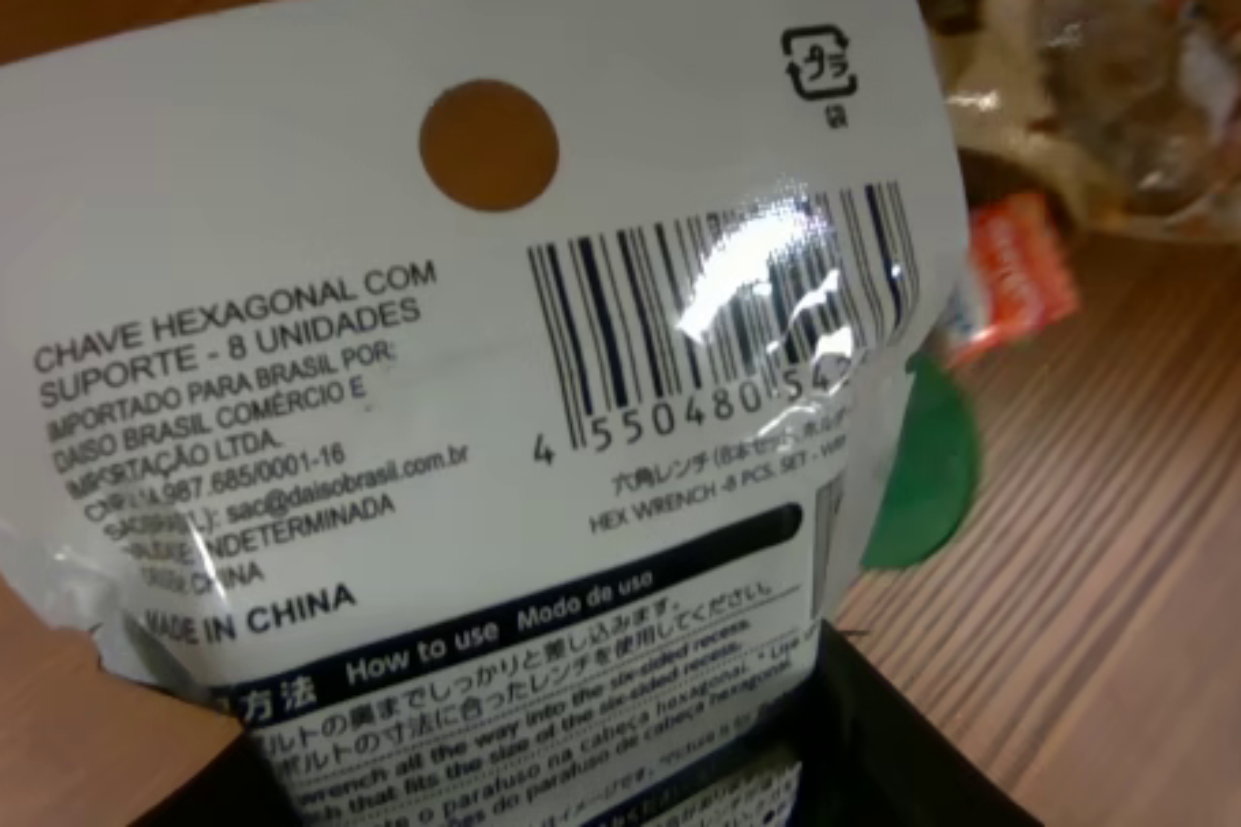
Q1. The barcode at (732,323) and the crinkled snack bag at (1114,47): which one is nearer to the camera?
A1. barcode

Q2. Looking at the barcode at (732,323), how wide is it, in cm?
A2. 1.3

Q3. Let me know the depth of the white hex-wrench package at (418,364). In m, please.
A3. 0.062

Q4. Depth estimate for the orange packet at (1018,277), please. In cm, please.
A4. 33.9

